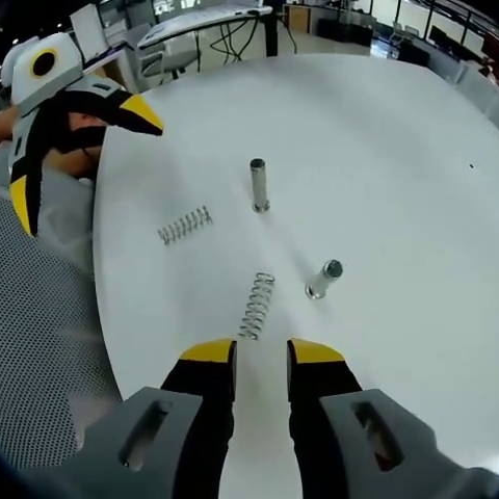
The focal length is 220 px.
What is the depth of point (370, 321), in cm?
15.4
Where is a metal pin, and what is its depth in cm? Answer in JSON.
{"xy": [258, 166], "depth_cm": 15.6}
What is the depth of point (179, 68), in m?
1.44
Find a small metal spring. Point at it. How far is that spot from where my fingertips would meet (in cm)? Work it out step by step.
Where the fingertips would meet: at (260, 347), depth ≈ 12.5 cm
Small metal spring: at (195, 218), depth ≈ 20.7 cm
Ahead = object depth − fingertip depth = 20.7 − 12.5 = 8.2 cm
Right of the fingertips ≈ -6.0 cm
Down from the fingertips ≈ -8.8 cm
Straight-line distance = √(ahead² + right² + down²) = √(8.2² + (-6.0)² + (-8.8)²) = 13.4 cm
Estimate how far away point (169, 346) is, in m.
0.16
